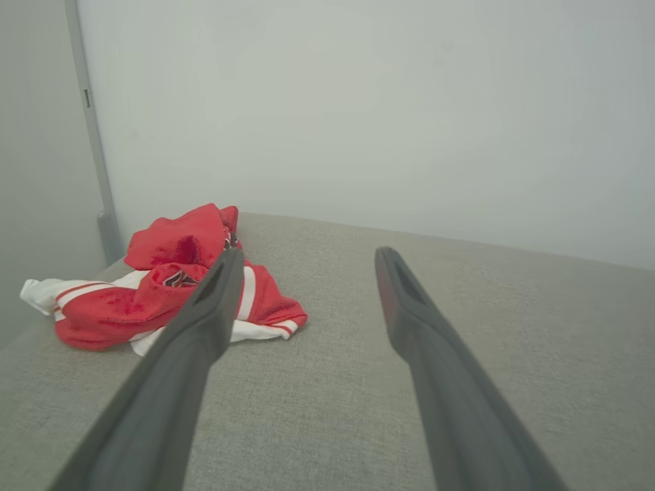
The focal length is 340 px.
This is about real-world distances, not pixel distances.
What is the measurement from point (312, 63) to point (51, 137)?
53.8cm

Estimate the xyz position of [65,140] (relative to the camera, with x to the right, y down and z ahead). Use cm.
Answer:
(-54.5, -22.0, 66.1)

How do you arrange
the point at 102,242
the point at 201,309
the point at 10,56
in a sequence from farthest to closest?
the point at 102,242
the point at 10,56
the point at 201,309

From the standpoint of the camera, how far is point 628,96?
541 mm

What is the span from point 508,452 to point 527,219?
0.715m

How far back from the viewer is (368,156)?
65.6 cm

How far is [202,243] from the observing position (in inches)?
10.94

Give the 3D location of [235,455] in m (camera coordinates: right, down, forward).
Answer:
(-0.059, 0.135, 0.215)

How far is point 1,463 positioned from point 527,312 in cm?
44.9

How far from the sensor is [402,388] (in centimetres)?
26.0

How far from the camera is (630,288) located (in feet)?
1.352

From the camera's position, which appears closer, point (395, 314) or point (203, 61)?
point (395, 314)

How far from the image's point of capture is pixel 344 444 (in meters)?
0.224

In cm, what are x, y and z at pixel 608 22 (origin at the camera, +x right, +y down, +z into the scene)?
(45.0, -35.6, 50.2)

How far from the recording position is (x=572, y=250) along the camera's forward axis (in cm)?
67.3

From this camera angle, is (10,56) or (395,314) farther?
(10,56)

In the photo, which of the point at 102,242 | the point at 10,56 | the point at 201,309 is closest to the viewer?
the point at 201,309

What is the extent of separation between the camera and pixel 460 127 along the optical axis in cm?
60.7

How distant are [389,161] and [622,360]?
47.0 cm

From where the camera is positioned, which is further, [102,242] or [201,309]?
[102,242]

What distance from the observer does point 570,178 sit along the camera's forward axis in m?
0.614

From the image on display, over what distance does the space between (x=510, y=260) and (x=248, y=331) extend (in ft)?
1.193

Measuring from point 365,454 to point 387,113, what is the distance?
1.832 feet
